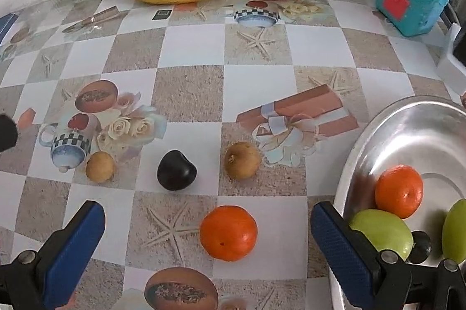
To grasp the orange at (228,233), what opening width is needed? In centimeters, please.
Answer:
3.6
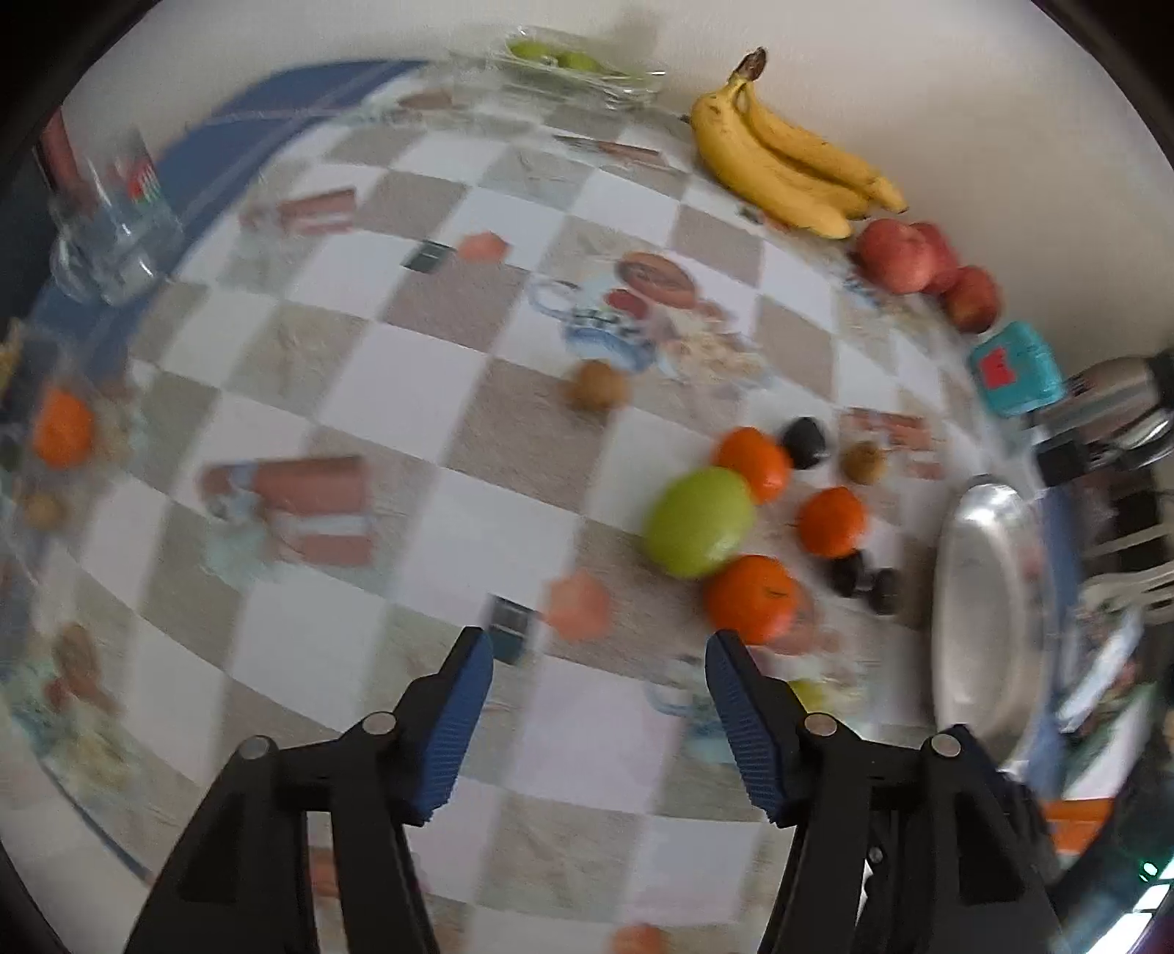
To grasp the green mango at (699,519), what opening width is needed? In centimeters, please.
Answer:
3.7
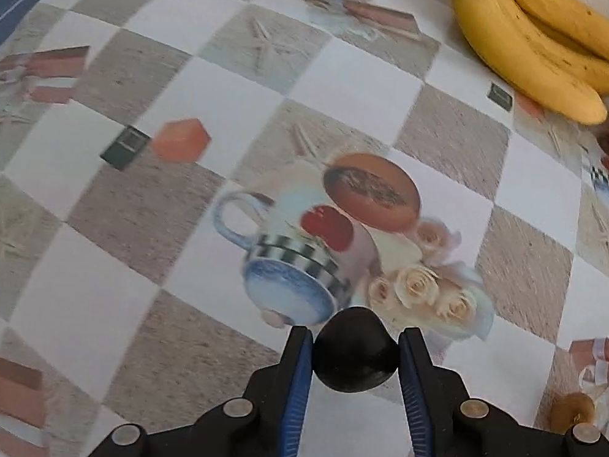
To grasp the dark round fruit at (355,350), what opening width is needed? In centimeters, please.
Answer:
2.7
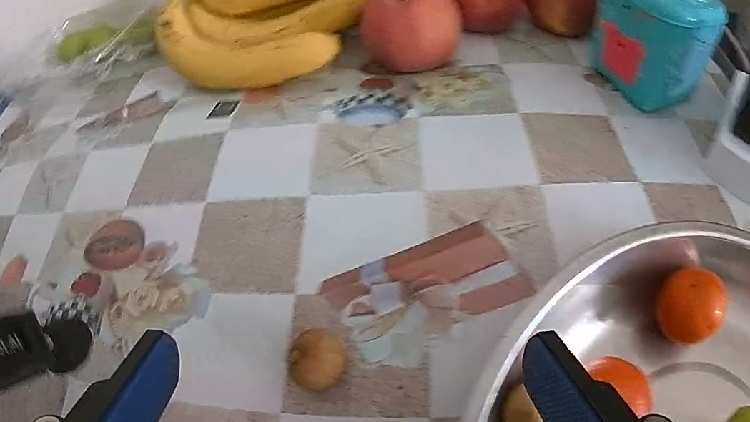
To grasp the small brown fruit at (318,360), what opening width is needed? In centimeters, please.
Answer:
2.6
